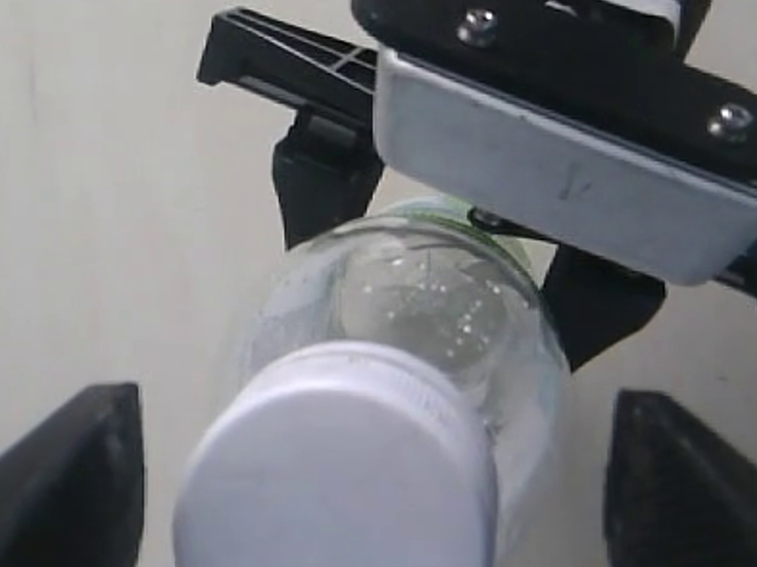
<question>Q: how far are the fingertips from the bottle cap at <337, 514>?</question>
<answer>Approximately 0.4 inches.</answer>
